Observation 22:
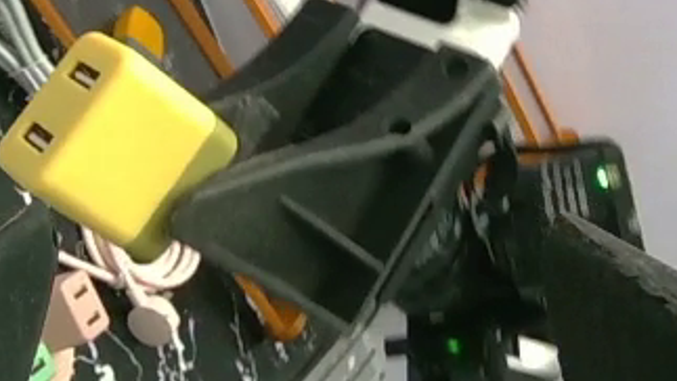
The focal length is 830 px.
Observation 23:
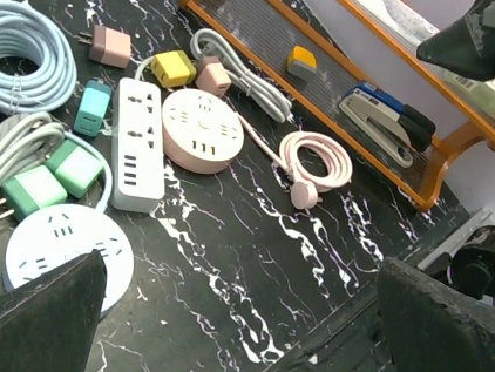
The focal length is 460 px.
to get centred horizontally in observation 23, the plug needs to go right.
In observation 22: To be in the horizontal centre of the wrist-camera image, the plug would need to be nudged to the right.
